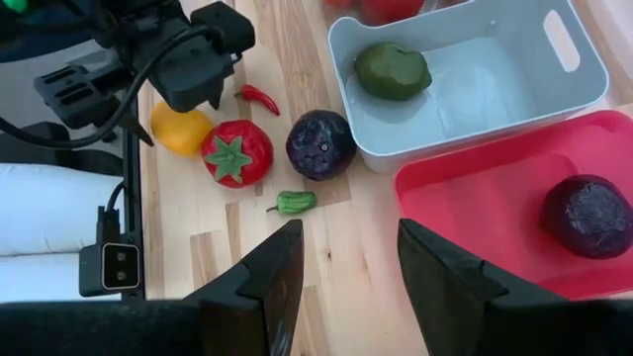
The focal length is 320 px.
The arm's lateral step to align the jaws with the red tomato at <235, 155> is 9 centimetres left.
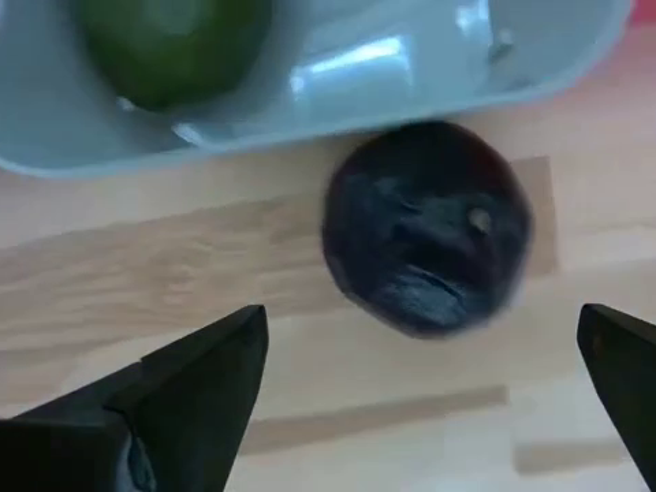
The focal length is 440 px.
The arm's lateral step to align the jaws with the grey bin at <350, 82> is 2 centimetres left.
